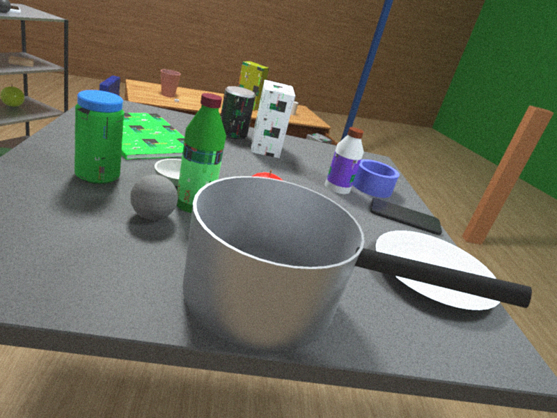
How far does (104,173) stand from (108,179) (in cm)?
1.4

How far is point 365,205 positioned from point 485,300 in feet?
1.00

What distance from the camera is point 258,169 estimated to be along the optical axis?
88.7 cm

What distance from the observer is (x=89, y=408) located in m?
1.08

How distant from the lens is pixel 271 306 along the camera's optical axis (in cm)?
42.1

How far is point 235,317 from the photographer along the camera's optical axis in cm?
43.5

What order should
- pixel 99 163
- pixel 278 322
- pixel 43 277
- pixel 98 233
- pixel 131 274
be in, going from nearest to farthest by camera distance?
pixel 278 322 → pixel 43 277 → pixel 131 274 → pixel 98 233 → pixel 99 163

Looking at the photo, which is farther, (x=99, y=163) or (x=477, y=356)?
(x=99, y=163)

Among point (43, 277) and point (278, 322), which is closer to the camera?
point (278, 322)

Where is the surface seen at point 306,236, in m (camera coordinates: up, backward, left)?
(-0.039, -0.590, -0.040)

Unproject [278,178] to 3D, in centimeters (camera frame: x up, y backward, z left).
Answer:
(5.0, -69.2, 0.1)

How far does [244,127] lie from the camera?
1009 mm

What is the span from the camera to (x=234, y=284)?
41.7cm

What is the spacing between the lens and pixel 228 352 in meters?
0.44

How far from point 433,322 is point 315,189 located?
38.3cm

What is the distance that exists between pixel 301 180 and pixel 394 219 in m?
0.21

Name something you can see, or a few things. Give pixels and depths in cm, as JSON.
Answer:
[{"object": "jar", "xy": [98, 136], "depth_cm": 63.6}, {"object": "bottle", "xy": [201, 151], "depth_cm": 61.9}, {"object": "phone", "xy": [406, 216], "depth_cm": 83.4}]

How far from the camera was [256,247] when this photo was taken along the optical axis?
0.62 m
